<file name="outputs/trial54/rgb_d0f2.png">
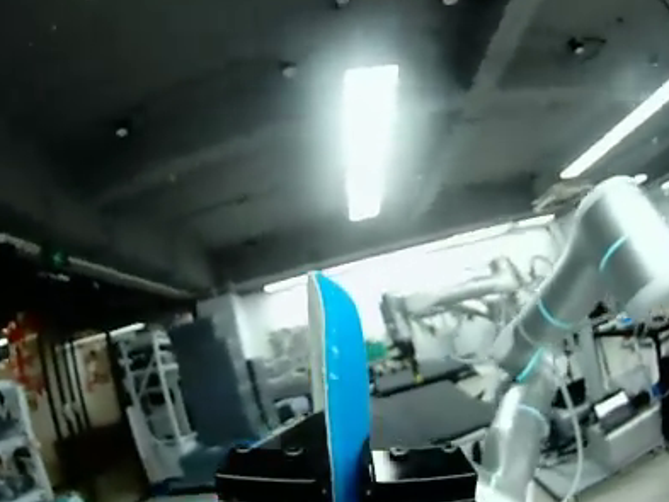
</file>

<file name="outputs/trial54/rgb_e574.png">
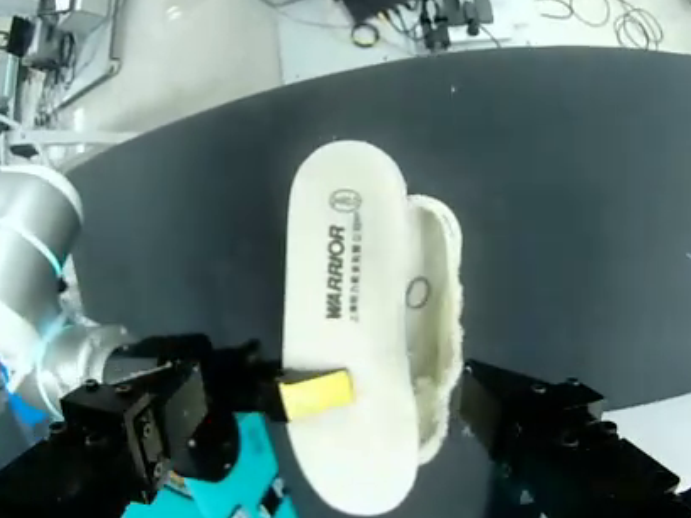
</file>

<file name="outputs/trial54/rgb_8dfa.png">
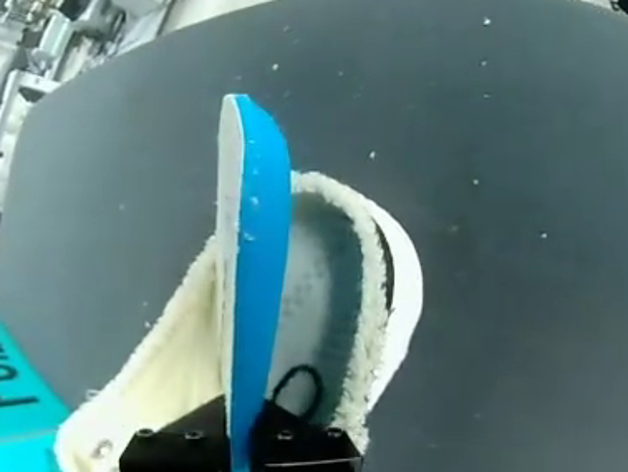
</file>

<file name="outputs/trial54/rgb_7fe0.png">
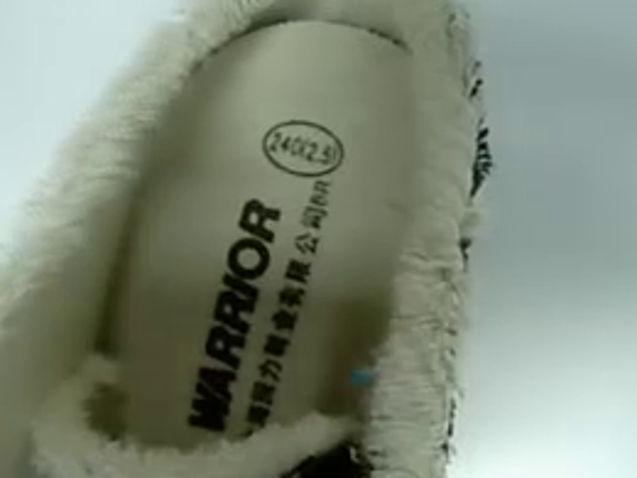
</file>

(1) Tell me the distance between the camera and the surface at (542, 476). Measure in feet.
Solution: It's about 0.4 ft away.
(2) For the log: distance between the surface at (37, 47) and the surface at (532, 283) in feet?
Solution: Around 0.5 ft.
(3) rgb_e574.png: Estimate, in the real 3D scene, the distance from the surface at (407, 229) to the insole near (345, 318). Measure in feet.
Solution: Approximately 0.2 ft.
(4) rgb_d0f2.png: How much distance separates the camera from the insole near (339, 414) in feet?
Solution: Roughly 0.3 ft.
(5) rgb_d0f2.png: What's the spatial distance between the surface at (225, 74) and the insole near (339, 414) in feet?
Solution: Around 8.5 ft, point to point.
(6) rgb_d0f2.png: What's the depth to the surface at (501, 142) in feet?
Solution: 12.0 ft from the camera.
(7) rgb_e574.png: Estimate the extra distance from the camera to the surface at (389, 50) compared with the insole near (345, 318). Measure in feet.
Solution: Something like 2.3 ft.
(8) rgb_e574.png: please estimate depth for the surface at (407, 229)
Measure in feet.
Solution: I'd say 0.6 ft.
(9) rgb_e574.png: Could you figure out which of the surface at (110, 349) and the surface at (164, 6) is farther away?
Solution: The more distant is the surface at (164, 6).
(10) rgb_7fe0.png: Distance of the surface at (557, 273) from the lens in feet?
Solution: Roughly 0.4 ft.
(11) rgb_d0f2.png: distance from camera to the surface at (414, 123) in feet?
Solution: Looks like 10.4 ft.
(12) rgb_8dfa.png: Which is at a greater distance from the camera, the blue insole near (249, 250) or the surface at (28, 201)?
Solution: Looks like the surface at (28, 201).
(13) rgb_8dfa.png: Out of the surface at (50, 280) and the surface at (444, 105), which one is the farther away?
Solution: Looks like the surface at (50, 280).
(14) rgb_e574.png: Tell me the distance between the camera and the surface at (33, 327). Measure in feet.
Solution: About 0.7 ft.
